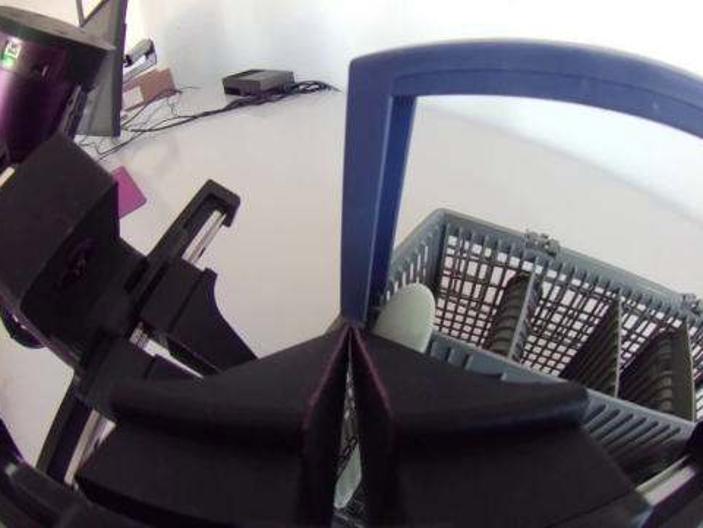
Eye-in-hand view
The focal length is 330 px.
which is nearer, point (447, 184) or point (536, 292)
Point (536, 292).

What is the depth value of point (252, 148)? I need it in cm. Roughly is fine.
Roughly 54 centimetres.

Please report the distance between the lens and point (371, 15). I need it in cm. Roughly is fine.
Roughly 59 centimetres.

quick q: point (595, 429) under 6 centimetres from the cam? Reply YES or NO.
NO.

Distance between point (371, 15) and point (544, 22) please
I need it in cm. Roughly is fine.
Roughly 39 centimetres.

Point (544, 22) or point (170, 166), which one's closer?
Point (544, 22).

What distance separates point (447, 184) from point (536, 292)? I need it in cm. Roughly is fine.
Roughly 29 centimetres.

